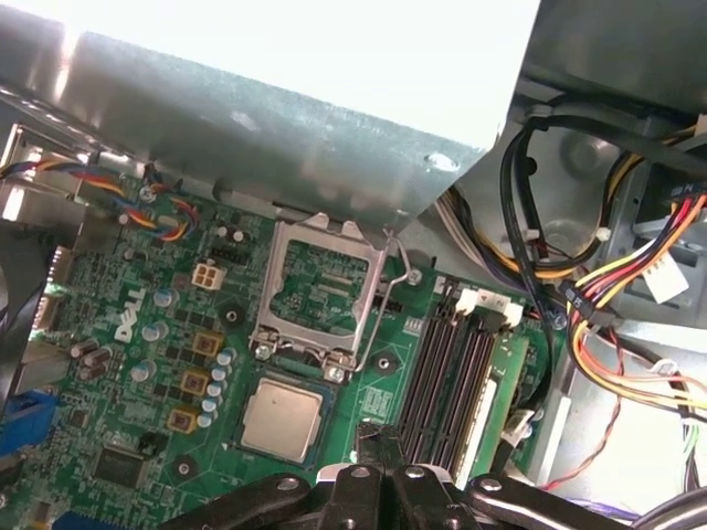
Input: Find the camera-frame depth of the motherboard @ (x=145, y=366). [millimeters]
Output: 202
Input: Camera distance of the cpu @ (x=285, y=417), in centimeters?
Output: 20.1
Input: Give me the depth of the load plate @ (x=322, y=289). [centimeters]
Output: 21.0
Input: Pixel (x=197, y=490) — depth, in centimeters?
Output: 20.7
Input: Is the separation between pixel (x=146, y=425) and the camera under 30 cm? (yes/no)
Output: Yes
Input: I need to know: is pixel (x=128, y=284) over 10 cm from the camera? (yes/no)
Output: Yes
